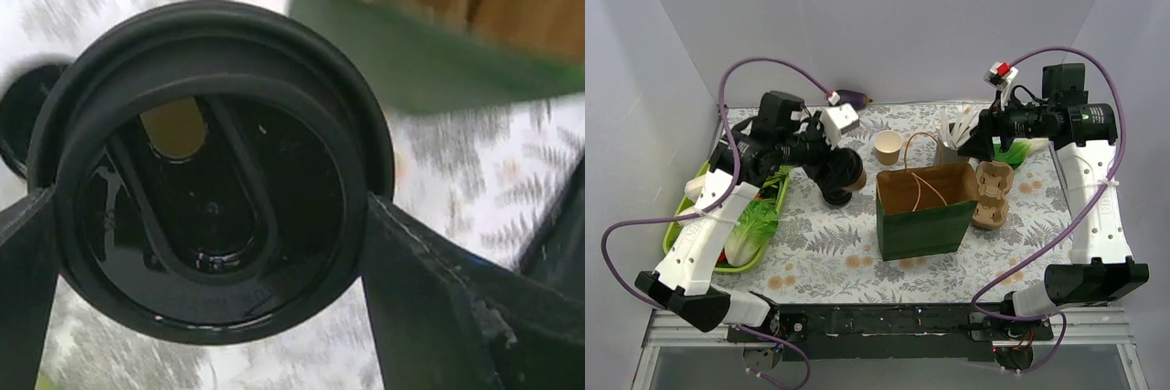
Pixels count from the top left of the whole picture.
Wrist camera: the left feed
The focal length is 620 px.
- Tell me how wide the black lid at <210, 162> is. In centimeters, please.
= 8.0
